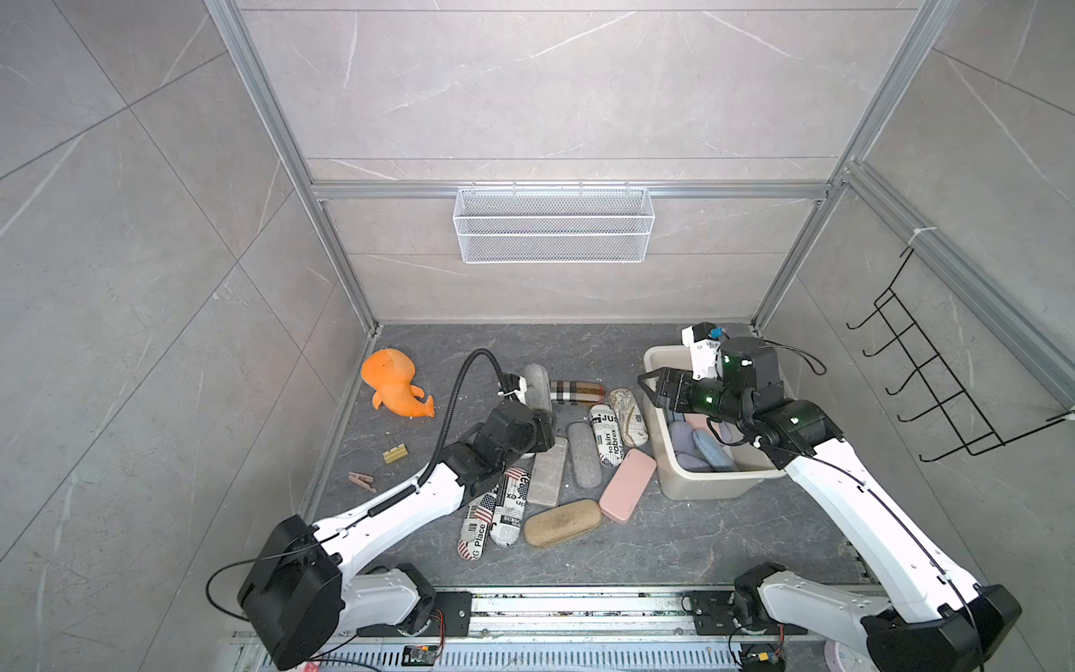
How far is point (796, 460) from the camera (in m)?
0.484
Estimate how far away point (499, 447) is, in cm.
60.8
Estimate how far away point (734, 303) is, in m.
1.236
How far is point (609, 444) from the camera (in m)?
0.934
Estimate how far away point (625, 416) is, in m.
0.989
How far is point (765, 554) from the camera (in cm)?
82.3
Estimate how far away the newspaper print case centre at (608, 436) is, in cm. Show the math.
Physical size ≈ 15.5 cm
Edge pixels: (602, 404), (615, 467)
Apparent size = √((615 − 602)² + (467 − 404)²) = 64 px
Focal length ≈ 410 px
Distance from the camera = focal length × physical size ÷ apparent size = 410 × 15.5 ÷ 64 = 99.3 cm
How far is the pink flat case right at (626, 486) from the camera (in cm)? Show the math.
Physical size ≈ 17.4 cm
Edge pixels: (609, 521), (643, 452)
Apparent size = √((643 − 609)² + (521 − 452)²) = 77 px
Distance from the camera = focal length × physical size ÷ apparent size = 410 × 17.4 ÷ 77 = 92.6 cm
